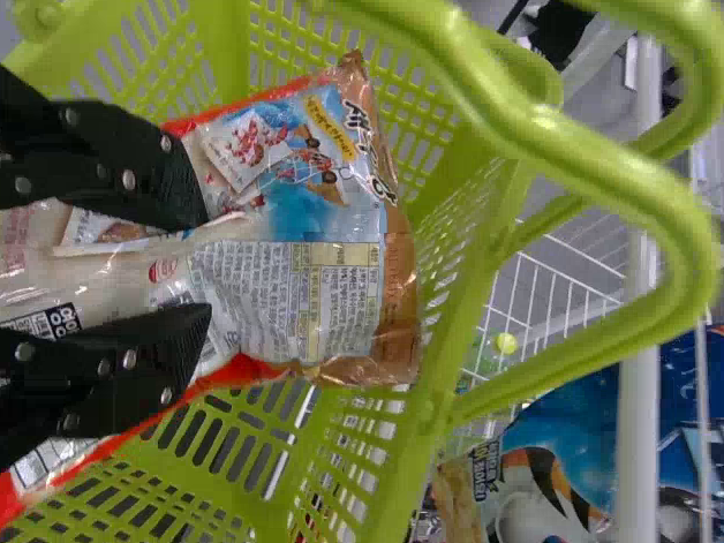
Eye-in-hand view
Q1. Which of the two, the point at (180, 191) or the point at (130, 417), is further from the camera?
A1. the point at (180, 191)

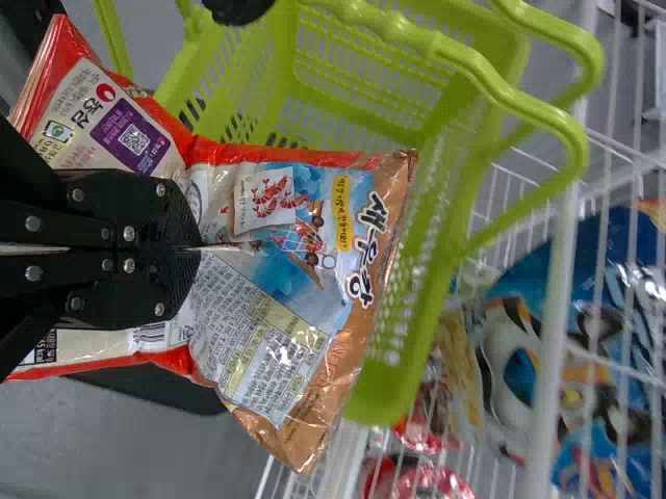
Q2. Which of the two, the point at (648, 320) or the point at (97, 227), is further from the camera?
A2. the point at (648, 320)

